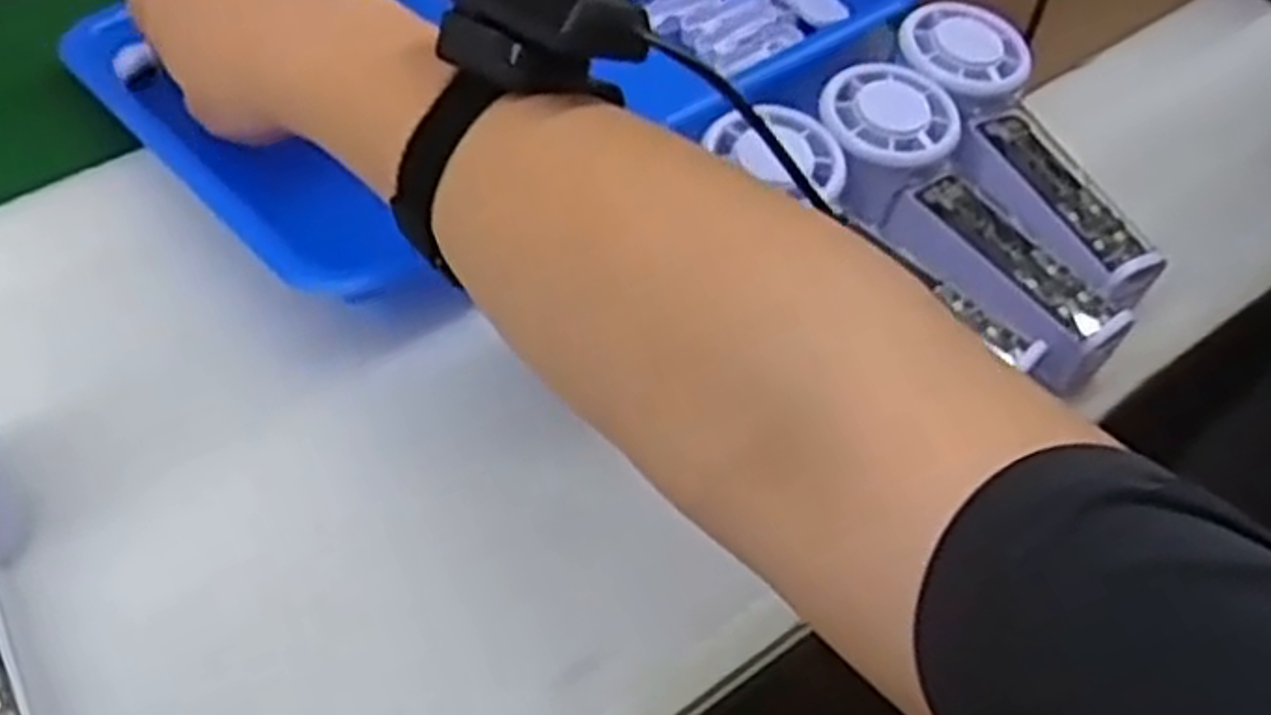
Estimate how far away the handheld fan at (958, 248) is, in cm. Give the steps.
Endpoints: (832, 77), (1089, 381)
True size ≈ 16.0 cm
Apparent size = √((1089 − 832)² + (381 − 77)²) = 398 px
Focal length ≈ 1200 px
Distance from the camera = focal length × true size / apparent size = 1200 × 16.0 / 398 = 48.2 cm
